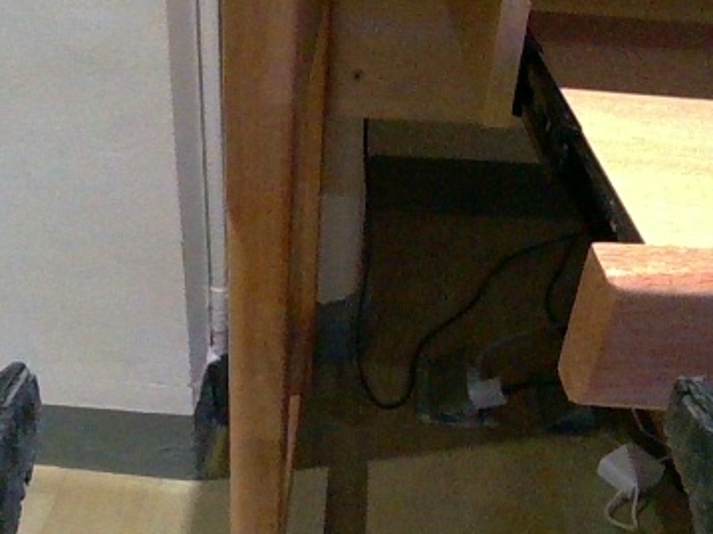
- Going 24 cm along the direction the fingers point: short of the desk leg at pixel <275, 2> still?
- Yes.
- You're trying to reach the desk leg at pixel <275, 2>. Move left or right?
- Left.
